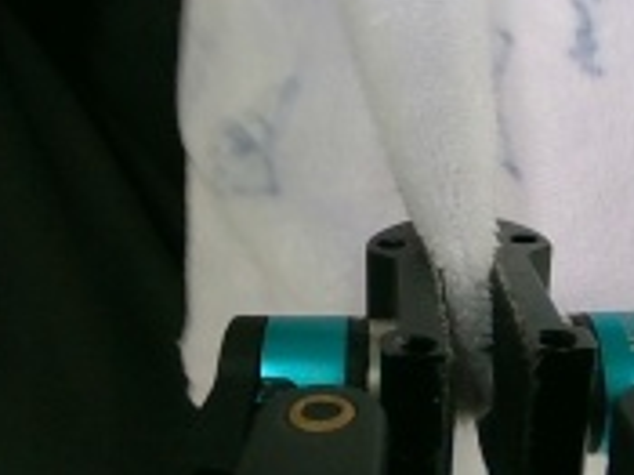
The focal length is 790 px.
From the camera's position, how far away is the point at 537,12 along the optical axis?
16.6cm

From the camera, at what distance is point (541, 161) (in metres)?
0.167

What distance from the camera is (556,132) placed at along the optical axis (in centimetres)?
16.7

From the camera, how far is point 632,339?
0.281 feet

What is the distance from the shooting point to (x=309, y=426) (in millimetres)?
71

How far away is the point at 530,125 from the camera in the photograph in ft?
0.549

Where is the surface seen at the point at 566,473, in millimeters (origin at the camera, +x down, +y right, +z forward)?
(25, 27, 83)

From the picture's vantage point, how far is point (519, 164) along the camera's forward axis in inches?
6.61

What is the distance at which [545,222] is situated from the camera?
168 mm

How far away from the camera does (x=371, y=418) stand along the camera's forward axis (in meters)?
0.071

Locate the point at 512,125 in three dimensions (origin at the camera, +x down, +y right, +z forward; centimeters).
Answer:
(-2.4, 4.2, 16.8)
